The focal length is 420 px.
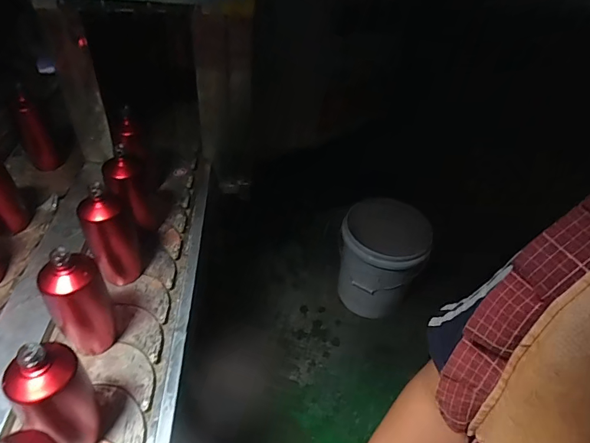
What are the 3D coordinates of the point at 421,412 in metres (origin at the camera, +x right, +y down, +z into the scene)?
(0.120, 0.181, 0.395)

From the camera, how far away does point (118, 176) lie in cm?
76.0

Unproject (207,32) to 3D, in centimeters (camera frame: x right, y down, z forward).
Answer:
(-17.9, -38.9, 85.4)

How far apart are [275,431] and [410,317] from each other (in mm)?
612

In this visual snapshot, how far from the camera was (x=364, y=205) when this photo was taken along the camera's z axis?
1475 millimetres

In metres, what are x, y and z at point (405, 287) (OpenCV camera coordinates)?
(0.381, 0.226, 1.430)

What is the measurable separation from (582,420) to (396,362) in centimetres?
136.5

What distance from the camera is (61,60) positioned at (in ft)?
2.826

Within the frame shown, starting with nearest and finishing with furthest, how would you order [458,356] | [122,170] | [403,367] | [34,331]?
1. [458,356]
2. [34,331]
3. [122,170]
4. [403,367]

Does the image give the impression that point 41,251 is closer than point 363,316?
Yes

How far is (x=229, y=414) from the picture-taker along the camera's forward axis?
1294 millimetres

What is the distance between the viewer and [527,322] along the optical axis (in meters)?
0.209

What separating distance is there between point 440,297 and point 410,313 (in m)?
0.122

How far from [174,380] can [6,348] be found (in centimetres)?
27.8

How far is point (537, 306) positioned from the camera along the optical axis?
0.672 ft

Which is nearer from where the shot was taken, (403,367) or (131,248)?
(131,248)

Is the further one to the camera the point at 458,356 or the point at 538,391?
the point at 458,356

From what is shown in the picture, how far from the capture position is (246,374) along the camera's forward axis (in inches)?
53.32

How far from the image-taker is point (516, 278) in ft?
0.703

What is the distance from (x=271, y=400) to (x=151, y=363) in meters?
0.745

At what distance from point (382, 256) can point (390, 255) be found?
0.026 meters

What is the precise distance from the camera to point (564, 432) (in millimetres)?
191

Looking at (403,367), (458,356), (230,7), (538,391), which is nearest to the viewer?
(538,391)
